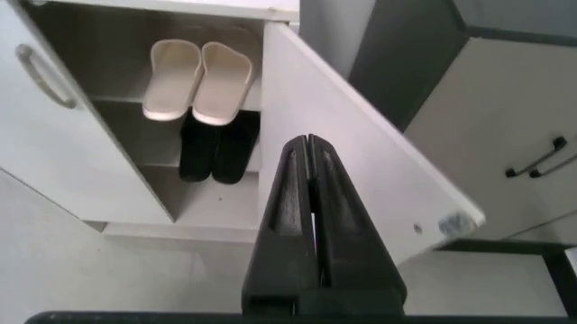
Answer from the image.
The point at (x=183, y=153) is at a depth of 31 inches.
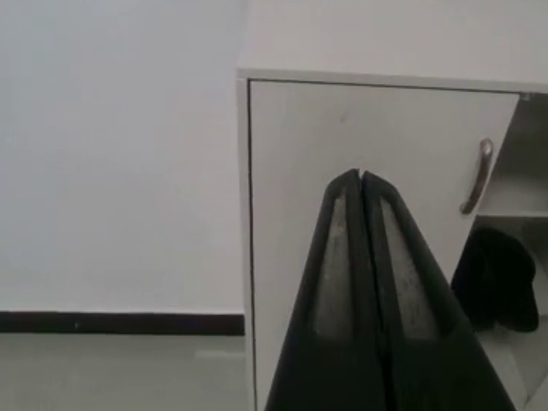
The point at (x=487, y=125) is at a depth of 8 inches.
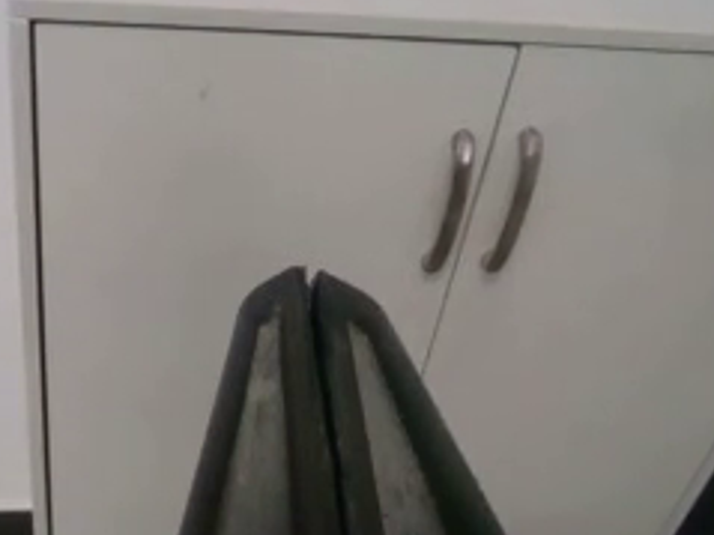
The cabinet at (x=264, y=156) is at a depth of 9 inches.
